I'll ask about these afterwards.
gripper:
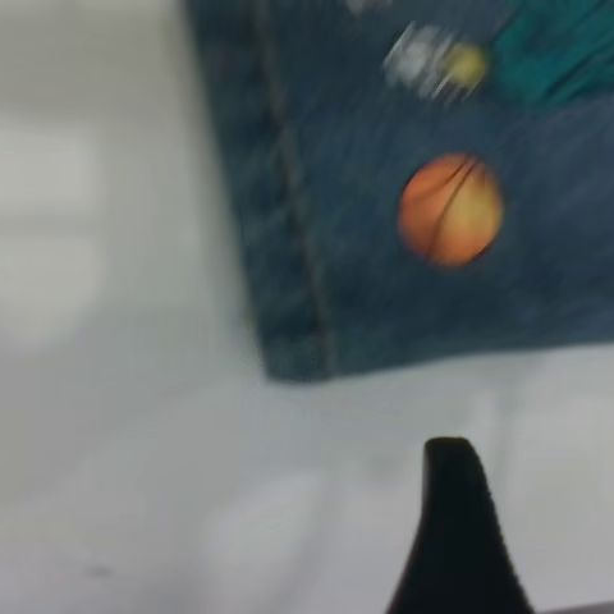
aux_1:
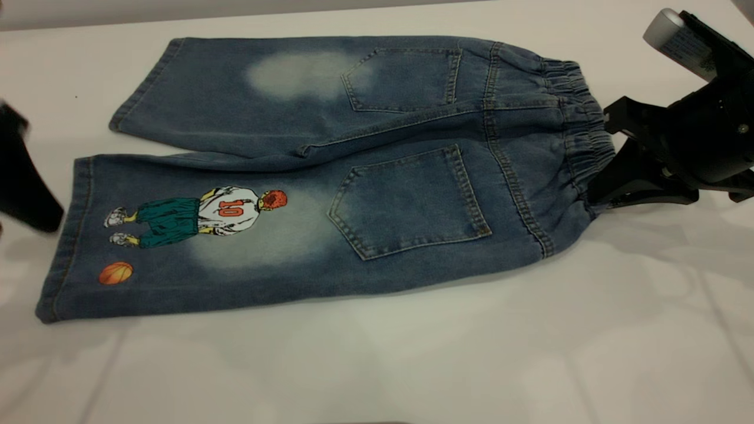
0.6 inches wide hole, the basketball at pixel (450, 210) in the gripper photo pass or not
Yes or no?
no

